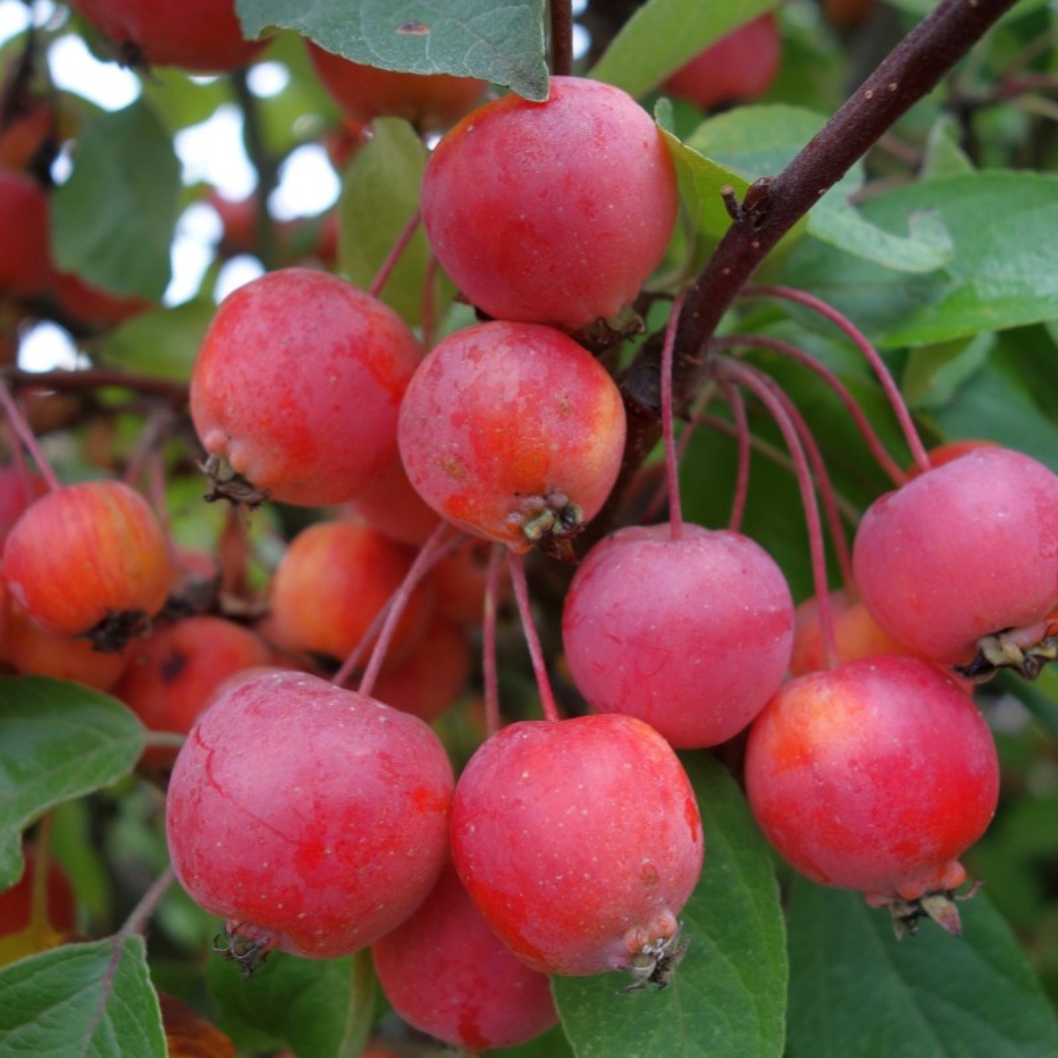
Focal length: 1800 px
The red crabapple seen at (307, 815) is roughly 30 mm across.
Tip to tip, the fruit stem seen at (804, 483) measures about 38 mm.
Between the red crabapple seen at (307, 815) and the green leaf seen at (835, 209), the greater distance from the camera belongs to the green leaf.
